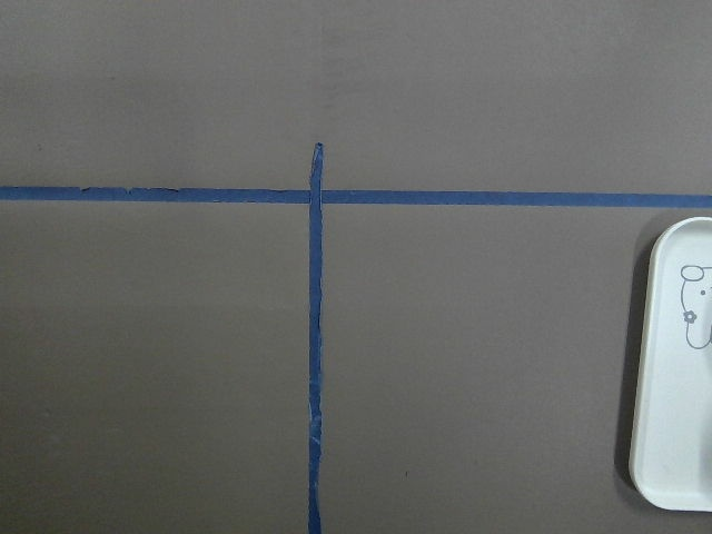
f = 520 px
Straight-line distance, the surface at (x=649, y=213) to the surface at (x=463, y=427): 8.4 inches.
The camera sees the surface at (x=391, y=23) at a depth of 14.6 inches.
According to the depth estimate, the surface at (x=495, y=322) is 15.3 inches from the camera.
